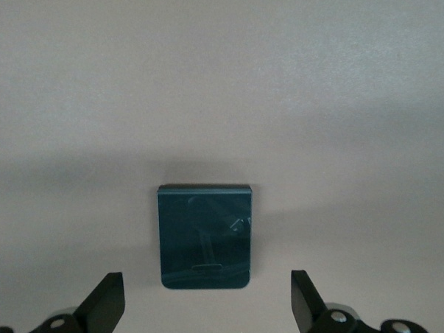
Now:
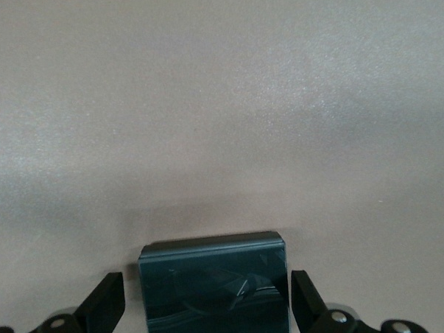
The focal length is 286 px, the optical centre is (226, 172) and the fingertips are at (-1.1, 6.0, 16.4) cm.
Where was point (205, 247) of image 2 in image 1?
[201, 189]
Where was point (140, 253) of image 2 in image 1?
[157, 189]
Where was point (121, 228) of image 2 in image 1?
[146, 172]
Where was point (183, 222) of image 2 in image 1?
[187, 173]
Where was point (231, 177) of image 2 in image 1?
[222, 146]
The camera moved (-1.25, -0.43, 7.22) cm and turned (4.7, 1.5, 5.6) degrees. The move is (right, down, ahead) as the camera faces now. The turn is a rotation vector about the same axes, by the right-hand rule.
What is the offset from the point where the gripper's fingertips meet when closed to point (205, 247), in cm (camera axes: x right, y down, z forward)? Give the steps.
In image 1: (201, 189)
Lens distortion: small
Corrected for the turn = (201, 189) rotated by (-4.7, -1.5, -5.6) degrees = (196, 216)
Shift in y = 216 - 247 = -31 px
Pixels from centre = 216 - 172 = 44 px
Depth = (focal length × move down - pixels from centre × move ahead) / shift = (286 × (-0.43) - 44 × 7.22) / (-31) = (-122.98 - 317.68) / (-31) = -440.66 / (-31) = 14.2 cm
Right of the camera = (x - centre x) × depth / focal length = (205 - 226) × 14.2 / 286 = -1.0 cm
Down from the camera = (y - centre y) × depth / focal length = (247 - 172) × 14.2 / 286 = 3.7 cm
Offset = (right, down, depth) - fingertips = (-1.0, 3.7, 14.2) - (-1.1, 6.0, 16.4) = (0.1, -2.3, -2.2) cm
Would the fingertips close on that exact spot? no
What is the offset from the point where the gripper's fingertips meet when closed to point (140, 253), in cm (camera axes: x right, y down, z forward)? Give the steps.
In image 1: (157, 189)
Lens distortion: small
Corrected for the turn = (157, 189) rotated by (-4.7, -1.5, -5.6) degrees = (152, 220)
Shift in y = 220 - 253 = -33 px
Pixels from centre = 220 - 172 = 48 px
Depth = (focal length × move down - pixels from centre × move ahead) / shift = (286 × (-0.43) - 48 × 7.22) / (-33) = (-122.98 - 346.56) / (-33) = -469.54 / (-33) = 14.2 cm
Right of the camera = (x - centre x) × depth / focal length = (140 - 226) × 14.2 / 286 = -4.3 cm
Down from the camera = (y - centre y) × depth / focal length = (253 - 172) × 14.2 / 286 = 4.0 cm
Offset = (right, down, depth) - fingertips = (-4.3, 4.0, 14.2) - (-1.1, 6.0, 16.4) = (-3.2, -2.0, -2.2) cm
Would the fingertips close on that exact spot? no
